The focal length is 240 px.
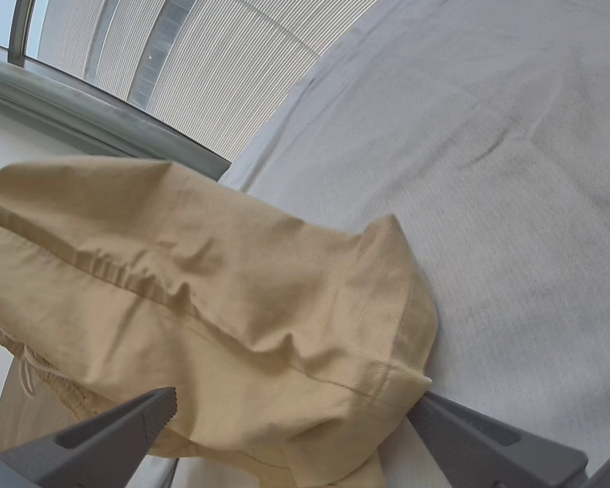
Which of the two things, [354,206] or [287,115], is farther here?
[287,115]

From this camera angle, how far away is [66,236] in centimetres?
12.4

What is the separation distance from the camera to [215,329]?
0.390ft

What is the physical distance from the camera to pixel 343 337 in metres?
0.086

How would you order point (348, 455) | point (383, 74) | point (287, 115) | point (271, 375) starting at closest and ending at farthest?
point (348, 455), point (271, 375), point (383, 74), point (287, 115)

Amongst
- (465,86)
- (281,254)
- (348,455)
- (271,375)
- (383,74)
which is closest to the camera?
(348,455)

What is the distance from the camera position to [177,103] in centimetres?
109.5

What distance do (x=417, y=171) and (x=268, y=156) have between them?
1.443ft

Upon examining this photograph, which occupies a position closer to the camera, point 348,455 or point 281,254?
point 348,455

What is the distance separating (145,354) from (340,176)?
22.1 cm

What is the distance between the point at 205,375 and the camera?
0.400 ft

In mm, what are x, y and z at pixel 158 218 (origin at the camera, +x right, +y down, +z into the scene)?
(-105, -20, 155)

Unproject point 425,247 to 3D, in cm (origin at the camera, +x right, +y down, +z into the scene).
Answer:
(6.7, 0.1, 12.7)

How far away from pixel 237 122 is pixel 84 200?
1277 millimetres

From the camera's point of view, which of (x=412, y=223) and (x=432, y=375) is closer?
(x=432, y=375)

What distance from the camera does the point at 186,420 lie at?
0.111 meters

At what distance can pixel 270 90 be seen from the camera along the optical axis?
109.0 cm

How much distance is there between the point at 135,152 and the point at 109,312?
4.371 feet

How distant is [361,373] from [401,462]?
5.6cm

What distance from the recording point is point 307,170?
31.2 centimetres

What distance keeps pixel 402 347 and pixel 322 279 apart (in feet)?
0.159

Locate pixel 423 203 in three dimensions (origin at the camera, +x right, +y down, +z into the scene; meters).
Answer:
(0.073, -0.026, 0.141)

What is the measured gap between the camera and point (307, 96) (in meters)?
0.556
